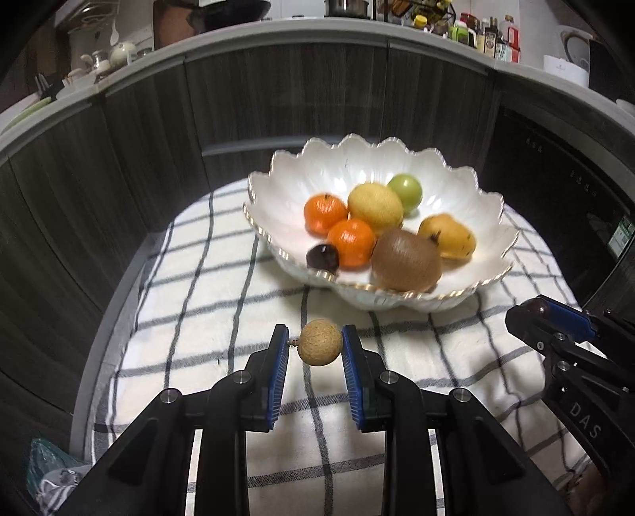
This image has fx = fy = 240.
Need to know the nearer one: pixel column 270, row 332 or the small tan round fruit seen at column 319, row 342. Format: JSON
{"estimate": "small tan round fruit seen at column 319, row 342"}
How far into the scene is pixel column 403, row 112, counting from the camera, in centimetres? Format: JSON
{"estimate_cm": 61.2}
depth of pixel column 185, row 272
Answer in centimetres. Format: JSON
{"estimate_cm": 24.3}
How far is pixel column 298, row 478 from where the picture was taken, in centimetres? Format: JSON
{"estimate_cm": 11.7}
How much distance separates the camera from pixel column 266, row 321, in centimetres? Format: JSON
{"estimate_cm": 20.5}
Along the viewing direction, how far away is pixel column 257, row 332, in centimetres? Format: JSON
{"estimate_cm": 19.7}
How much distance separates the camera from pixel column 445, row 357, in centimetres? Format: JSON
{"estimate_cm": 17.6}
